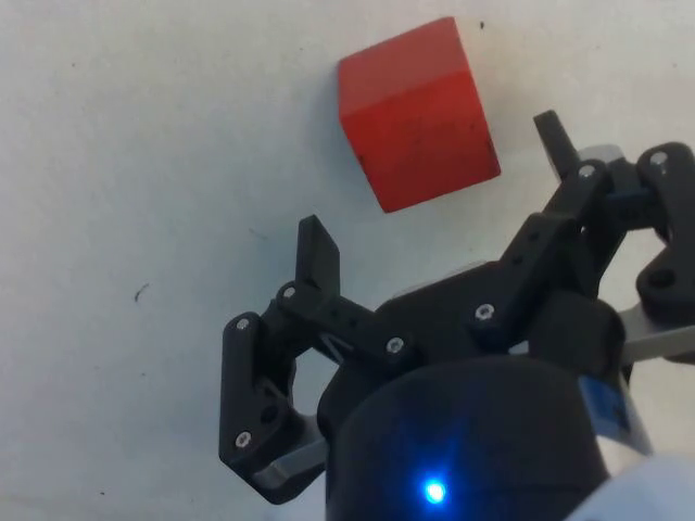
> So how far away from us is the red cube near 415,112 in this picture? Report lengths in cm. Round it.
24 cm
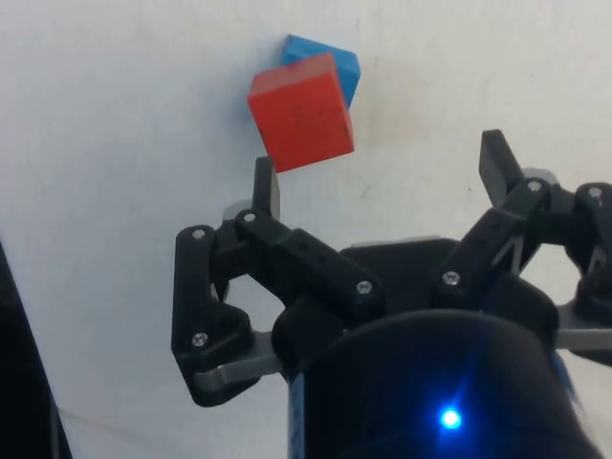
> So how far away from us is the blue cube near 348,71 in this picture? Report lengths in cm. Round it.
36 cm
